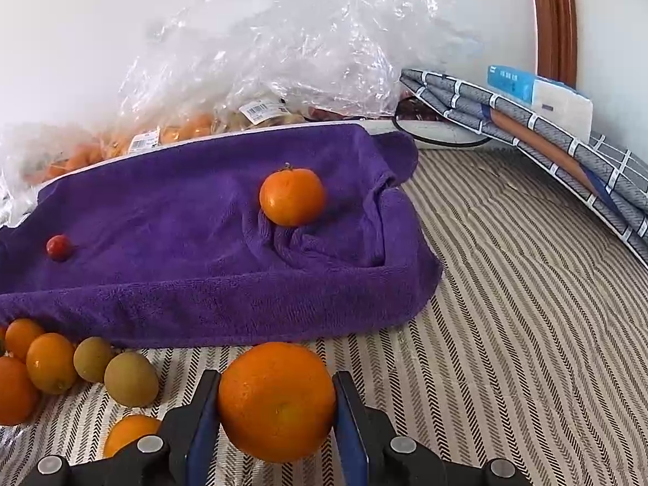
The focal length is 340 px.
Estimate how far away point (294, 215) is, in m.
0.209
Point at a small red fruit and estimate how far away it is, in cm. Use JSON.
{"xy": [59, 247], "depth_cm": 24.7}
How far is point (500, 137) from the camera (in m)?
0.237
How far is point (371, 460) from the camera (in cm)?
7.3
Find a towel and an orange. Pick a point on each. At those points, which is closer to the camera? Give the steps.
Towel: pixel (179, 257), depth ≈ 22.3 cm
Orange: pixel (274, 392), depth ≈ 9.9 cm
Comparison: 9.9 < 22.3
Closer to the camera: orange
